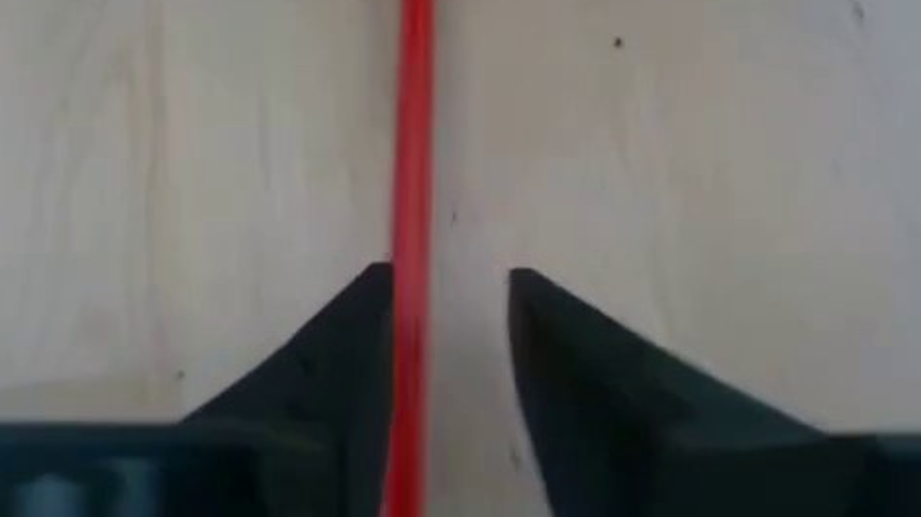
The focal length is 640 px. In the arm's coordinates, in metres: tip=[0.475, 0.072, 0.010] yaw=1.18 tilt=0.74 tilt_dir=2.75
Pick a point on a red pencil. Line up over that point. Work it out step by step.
Red pencil: at (414, 151)
Going straight down, the gripper lands at: (443, 315)
Error right in the picture ≈ -0.005 m
Error up in the picture ≈ 0.031 m
Picture right, in the arm's axes = (cos(yaw), sin(yaw)) = (cos(1.18), sin(1.18)) = (0.381, 0.925)
Picture up, in the arm's axes = (-sin(yaw), cos(yaw)) = (-0.925, 0.381)
Move = error right * picture right + error up * picture up = -0.005 * (0.381, 0.925) + 0.031 * (-0.925, 0.381) = (-0.031, 0.007) m
Target = tip + move = (0.475, 0.072) + (-0.031, 0.007) = (0.444, 0.079) m
Length of the move = sqrt((-0.031)^2 + 0.007^2) = 0.032 m
Lined up before the move (within 0.02 m)? 0.032 >= 0.02, so no
